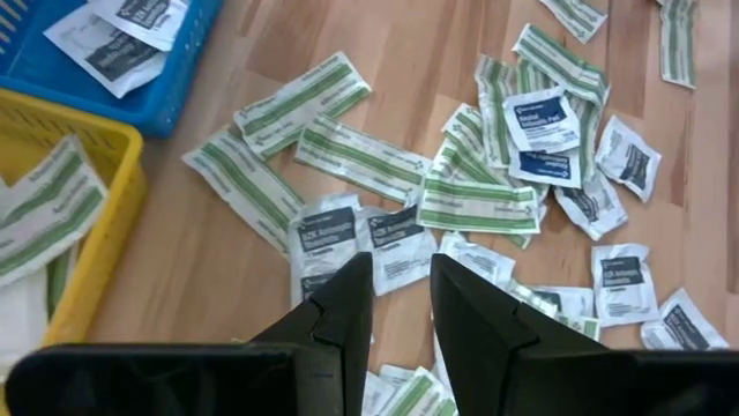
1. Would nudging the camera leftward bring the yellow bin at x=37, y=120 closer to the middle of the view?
yes
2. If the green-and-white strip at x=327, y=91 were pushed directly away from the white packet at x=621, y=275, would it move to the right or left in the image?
left
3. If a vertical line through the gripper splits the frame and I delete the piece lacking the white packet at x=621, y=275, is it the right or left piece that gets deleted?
left
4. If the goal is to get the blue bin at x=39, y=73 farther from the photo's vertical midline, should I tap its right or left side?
right
